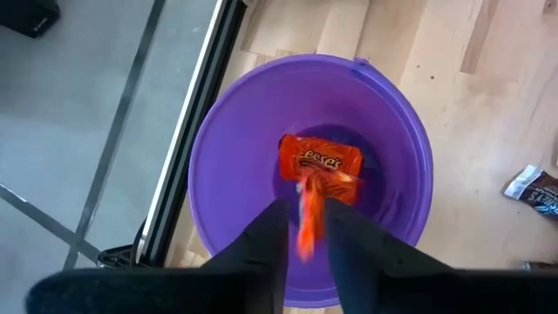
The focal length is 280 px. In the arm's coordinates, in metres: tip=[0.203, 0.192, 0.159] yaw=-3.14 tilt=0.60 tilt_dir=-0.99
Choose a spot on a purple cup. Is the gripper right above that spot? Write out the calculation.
Purple cup: at (218, 157)
Where the gripper would land: (356, 203)
Error right in the picture: about -0.084 m
Error up in the picture: about 0.034 m
Picture right, in the arm's axes = (cos(yaw), sin(yaw)) = (cos(-3.14), sin(-3.14)) = (-1.000, -0.002)
Picture up, in the arm's axes = (-sin(yaw), cos(yaw)) = (0.002, -1.000)
Move = error right * picture right + error up * picture up = -0.084 * (-1.000, -0.002) + 0.034 * (0.002, -1.000) = (0.084, -0.034) m
New position = tip + move = (0.203, 0.192) + (0.084, -0.034) = (0.287, 0.158) m
Length of the move = sqrt(0.084^2 + (-0.034)^2) = 0.091 m
Lined up (within 0.02 m)? 0.091 >= 0.02, so no
